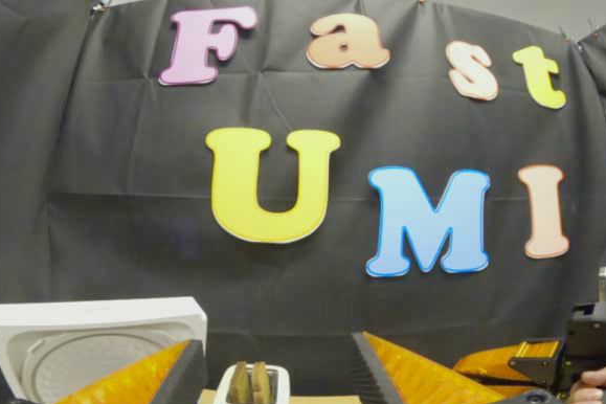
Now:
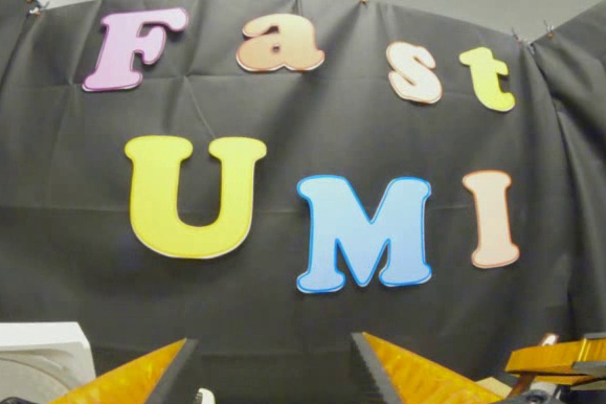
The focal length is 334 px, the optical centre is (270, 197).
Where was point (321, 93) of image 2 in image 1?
[388, 89]
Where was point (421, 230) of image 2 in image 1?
[480, 220]
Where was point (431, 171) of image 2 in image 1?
[490, 164]
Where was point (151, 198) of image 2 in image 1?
[231, 186]
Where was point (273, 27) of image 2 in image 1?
[339, 26]
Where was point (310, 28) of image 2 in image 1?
[374, 27]
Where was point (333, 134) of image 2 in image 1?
[399, 128]
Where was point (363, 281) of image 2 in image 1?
[426, 266]
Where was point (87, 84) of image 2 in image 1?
[163, 78]
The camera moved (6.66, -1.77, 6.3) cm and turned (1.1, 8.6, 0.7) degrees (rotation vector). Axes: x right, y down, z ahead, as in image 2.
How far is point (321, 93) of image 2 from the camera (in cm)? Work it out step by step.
Same point in image 1: (388, 89)
Lens distortion: too large to triangulate
Estimated depth: about 90.0 cm
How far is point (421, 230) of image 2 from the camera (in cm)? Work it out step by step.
Same point in image 1: (480, 220)
Lens distortion: too large to triangulate
Estimated depth: about 84.9 cm
